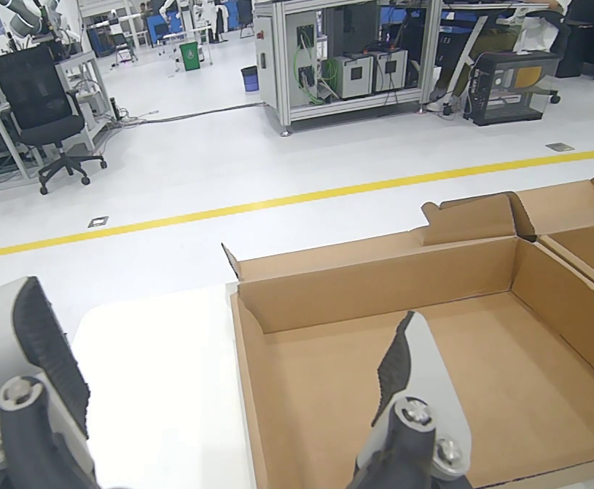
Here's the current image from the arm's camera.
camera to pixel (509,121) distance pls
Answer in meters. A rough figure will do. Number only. 3.02
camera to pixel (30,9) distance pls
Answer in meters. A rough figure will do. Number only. 2.75
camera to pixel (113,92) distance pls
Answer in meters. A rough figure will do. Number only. 4.89
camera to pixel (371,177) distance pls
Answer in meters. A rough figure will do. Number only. 2.38
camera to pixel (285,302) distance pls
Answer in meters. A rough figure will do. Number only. 0.39
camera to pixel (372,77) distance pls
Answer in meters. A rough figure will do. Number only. 3.14
